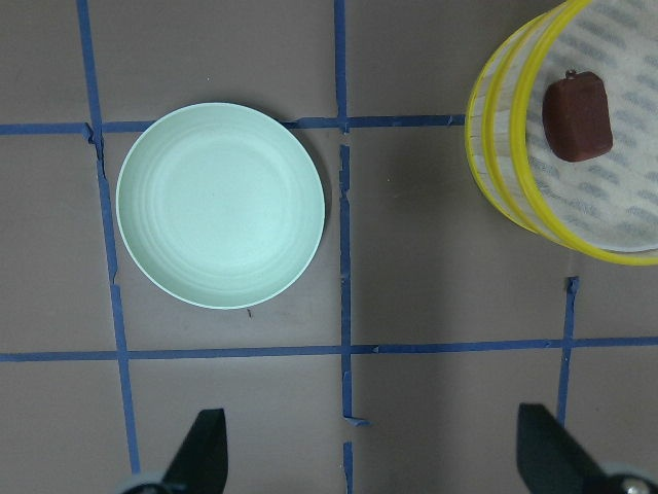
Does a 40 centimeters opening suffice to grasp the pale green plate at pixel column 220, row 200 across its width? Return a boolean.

True

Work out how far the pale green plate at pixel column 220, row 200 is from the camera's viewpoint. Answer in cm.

48.2 centimeters.

